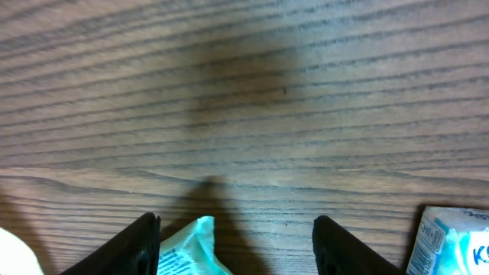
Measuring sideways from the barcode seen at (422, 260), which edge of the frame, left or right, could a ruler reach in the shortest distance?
right
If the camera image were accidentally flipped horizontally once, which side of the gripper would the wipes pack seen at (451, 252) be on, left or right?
left
